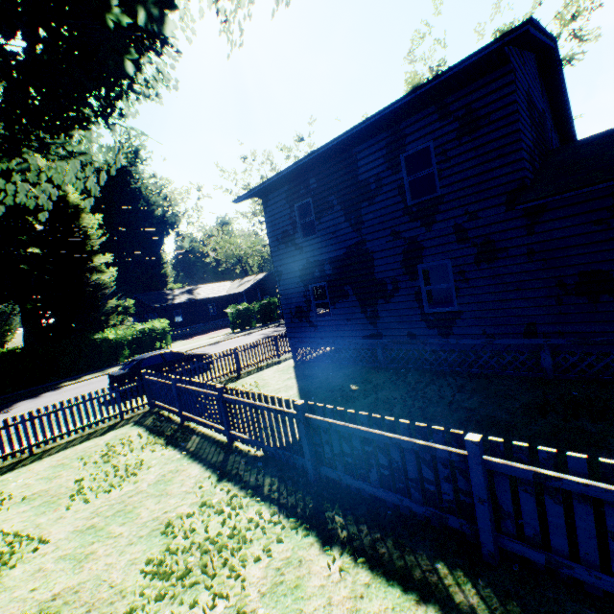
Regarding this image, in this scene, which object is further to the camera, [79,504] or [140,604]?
[79,504]

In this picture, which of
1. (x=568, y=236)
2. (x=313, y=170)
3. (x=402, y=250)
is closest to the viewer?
(x=568, y=236)

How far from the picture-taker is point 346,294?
39.9ft

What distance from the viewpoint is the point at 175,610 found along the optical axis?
12.1 ft

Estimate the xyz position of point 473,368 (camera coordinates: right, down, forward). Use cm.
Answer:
(510, 190, 941)

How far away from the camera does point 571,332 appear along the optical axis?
7582 mm

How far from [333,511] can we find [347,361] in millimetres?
8226

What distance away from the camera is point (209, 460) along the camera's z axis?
7.08m

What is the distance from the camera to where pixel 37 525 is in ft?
19.1

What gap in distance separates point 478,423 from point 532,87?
34.9ft

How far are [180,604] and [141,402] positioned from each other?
927cm

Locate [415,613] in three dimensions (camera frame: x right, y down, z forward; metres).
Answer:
(1.13, 3.17, 3.18)

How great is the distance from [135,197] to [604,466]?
57.5 metres

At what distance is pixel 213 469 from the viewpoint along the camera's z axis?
6641 millimetres

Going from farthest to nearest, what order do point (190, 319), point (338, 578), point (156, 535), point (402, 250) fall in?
1. point (190, 319)
2. point (402, 250)
3. point (156, 535)
4. point (338, 578)

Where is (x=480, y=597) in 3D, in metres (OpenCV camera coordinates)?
(1.82, 3.04, 3.22)

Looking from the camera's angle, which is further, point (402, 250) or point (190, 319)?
point (190, 319)

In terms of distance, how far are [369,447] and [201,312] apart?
41.6m

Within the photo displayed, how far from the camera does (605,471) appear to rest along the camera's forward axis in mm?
2770

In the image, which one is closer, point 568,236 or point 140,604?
point 140,604

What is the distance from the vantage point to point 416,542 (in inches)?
157

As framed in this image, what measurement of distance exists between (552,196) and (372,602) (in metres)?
7.72

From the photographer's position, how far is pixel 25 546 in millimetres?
5293
